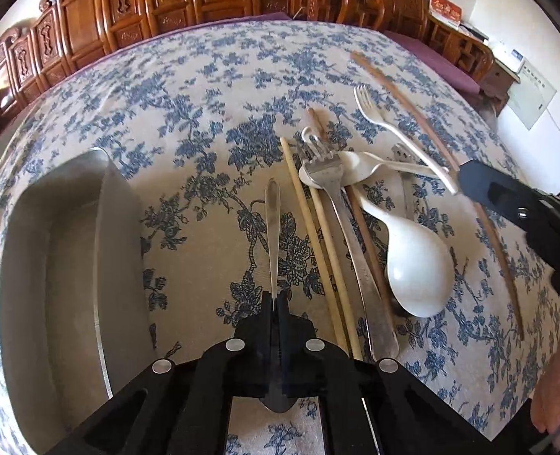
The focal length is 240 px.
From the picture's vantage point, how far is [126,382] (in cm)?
7.3

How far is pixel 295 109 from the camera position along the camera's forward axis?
0.220m

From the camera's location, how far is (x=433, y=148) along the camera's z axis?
21.3cm

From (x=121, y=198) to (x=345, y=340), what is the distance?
6.58 inches

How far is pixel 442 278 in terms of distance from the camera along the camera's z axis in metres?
0.113

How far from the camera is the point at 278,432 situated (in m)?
0.099

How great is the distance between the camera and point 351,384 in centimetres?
5.8

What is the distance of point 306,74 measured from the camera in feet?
0.846

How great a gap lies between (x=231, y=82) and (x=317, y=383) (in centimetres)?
30.0

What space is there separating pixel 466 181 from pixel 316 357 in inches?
4.18

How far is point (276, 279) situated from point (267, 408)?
81 mm

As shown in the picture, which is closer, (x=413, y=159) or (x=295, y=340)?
(x=295, y=340)

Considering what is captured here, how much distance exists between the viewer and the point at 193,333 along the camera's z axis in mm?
125

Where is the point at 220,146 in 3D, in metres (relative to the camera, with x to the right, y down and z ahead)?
(-0.051, -0.070, 0.192)

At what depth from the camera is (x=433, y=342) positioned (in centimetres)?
12.5

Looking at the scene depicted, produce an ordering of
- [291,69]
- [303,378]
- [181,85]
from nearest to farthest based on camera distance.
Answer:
[303,378]
[181,85]
[291,69]

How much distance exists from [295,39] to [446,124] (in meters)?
0.299

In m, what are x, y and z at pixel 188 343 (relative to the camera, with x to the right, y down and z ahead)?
(-0.055, 0.069, 0.121)

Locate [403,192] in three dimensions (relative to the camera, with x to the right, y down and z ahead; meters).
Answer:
(0.105, -0.031, 0.180)

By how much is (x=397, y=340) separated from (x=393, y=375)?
8.2cm

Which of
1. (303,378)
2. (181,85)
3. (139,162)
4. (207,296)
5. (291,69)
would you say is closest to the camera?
(303,378)

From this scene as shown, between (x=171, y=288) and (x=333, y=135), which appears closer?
(x=171, y=288)

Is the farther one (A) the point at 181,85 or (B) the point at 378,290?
(A) the point at 181,85
